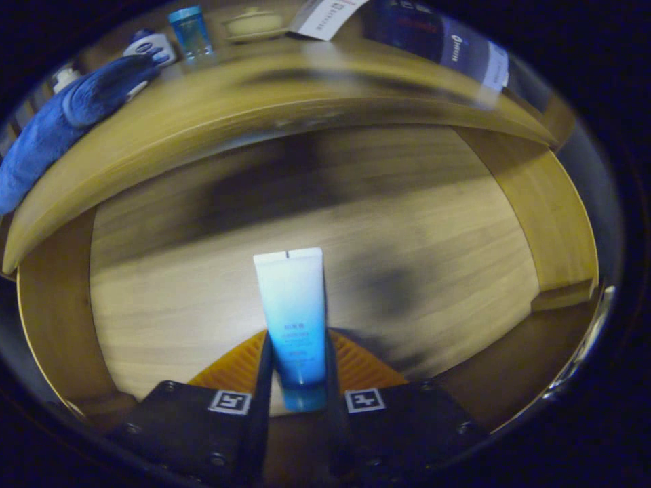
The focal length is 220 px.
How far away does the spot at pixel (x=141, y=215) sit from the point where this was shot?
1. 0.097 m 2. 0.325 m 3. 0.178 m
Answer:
3.
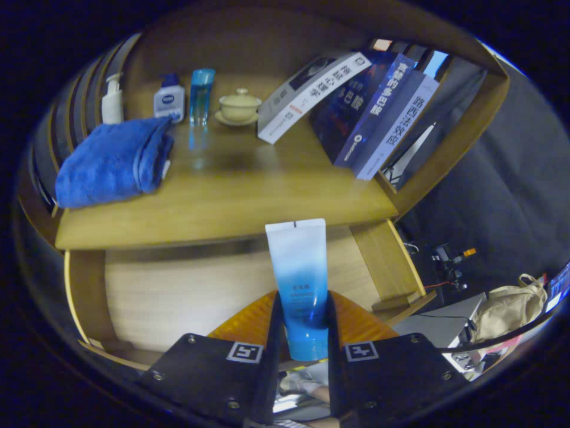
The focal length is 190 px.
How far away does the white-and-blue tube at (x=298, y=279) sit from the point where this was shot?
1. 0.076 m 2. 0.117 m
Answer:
2.
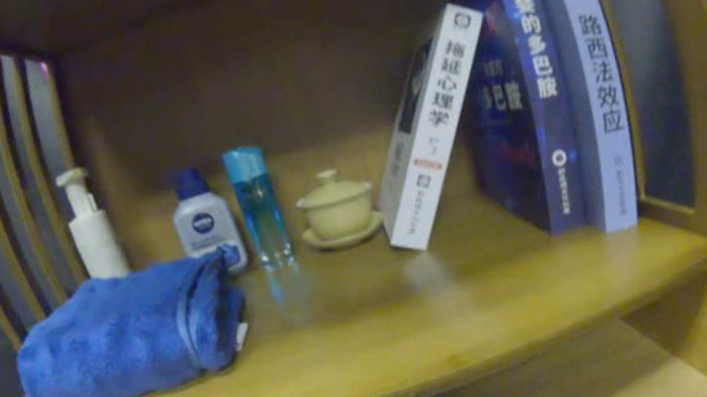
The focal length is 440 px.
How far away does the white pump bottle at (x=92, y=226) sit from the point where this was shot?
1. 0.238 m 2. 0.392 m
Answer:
2.
